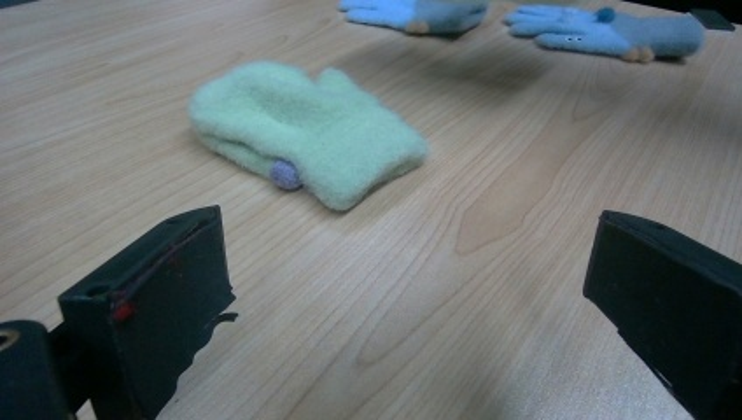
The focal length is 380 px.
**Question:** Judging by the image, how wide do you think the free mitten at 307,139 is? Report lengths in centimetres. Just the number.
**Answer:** 10.8

